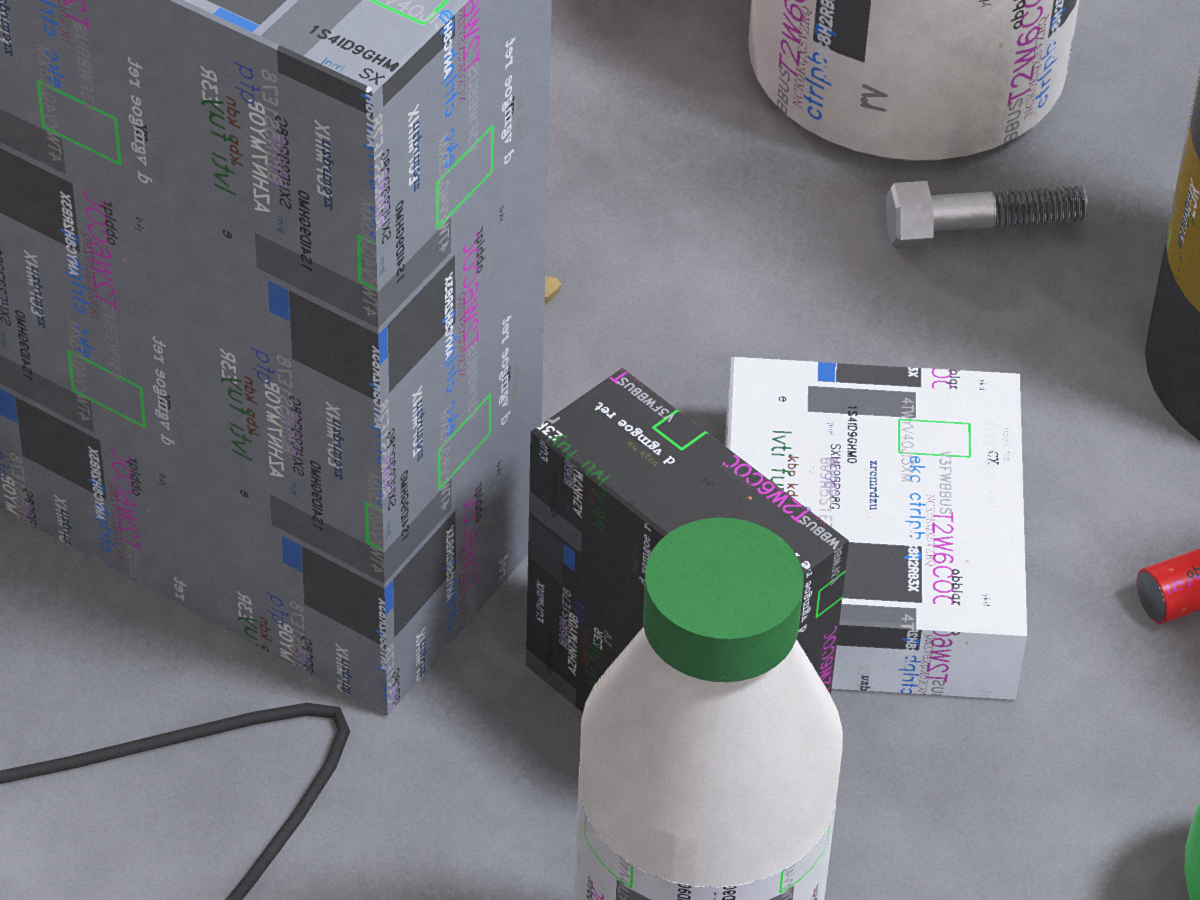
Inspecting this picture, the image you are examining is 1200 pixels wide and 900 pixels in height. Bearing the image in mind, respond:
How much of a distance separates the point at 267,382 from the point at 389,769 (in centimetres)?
10.6

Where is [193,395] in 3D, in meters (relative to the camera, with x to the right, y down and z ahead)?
(-0.091, -0.012, 0.836)

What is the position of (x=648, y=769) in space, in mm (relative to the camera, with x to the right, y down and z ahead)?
(9, 62, 720)

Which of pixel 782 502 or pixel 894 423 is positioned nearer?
pixel 782 502

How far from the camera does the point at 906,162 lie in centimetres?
101.1

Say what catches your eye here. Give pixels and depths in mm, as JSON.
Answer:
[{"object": "bottle", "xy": [710, 734], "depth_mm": 712}, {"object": "bolt", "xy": [974, 210], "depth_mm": 983}]

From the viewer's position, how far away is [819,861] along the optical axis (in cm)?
75.0

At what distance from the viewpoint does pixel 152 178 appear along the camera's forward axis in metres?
0.791

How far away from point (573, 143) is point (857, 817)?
235mm

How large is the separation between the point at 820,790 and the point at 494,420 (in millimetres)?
162

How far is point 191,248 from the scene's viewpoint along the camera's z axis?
0.800 meters

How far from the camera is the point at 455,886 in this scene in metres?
0.847

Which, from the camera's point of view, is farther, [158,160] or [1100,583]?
[1100,583]

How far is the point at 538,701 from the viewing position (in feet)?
2.898

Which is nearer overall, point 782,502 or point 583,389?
point 782,502

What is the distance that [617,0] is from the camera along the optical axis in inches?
41.44

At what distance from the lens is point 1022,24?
3.206ft

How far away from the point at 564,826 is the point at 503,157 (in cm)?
16.2
